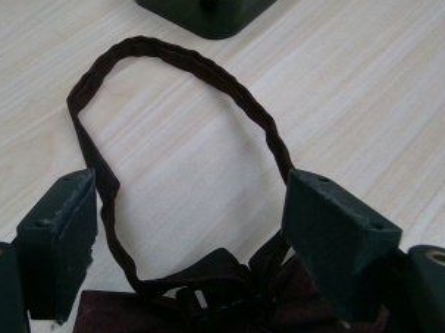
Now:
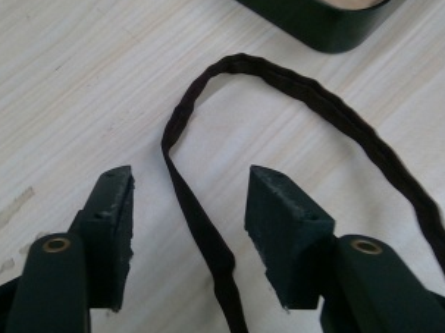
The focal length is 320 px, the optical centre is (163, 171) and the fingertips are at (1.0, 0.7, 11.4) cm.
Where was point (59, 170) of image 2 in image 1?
out of view
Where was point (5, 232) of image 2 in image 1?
out of view
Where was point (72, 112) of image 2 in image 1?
[2, 90]
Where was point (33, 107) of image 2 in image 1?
out of view
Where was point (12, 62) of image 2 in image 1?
out of view
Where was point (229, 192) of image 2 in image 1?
[125, 141]
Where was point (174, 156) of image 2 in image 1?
[82, 117]
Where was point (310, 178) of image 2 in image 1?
[193, 126]
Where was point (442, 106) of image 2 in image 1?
[298, 70]
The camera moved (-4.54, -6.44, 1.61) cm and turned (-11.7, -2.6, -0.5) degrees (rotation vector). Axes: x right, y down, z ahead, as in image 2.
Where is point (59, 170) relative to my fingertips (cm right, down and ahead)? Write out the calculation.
In image 1: out of view, so can't triangulate
Depth: about 17.8 cm
Right of the camera = (x - centre x) * depth / focal length = (59 - 163) * 17.8 / 320 = -5.8 cm
Down from the camera = (y - centre y) * depth / focal length = (170 - 171) * 17.8 / 320 = -0.1 cm
From the fingertips = (right, down, depth) - fingertips = (-5.8, -0.1, 17.8) - (1.0, 0.7, 11.4) = (-6.8, -0.8, 6.4) cm
Between the fingers? no
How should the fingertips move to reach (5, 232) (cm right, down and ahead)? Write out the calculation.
In image 1: out of view, so can't triangulate
Depth: about 17.2 cm
Right of the camera = (x - centre x) * depth / focal length = (5 - 163) * 17.2 / 320 = -8.5 cm
Down from the camera = (y - centre y) * depth / focal length = (232 - 171) * 17.2 / 320 = 3.3 cm
From the fingertips = (right, down, depth) - fingertips = (-8.5, 3.3, 17.2) - (1.0, 0.7, 11.4) = (-9.5, 2.6, 5.8) cm
Between the fingers? no
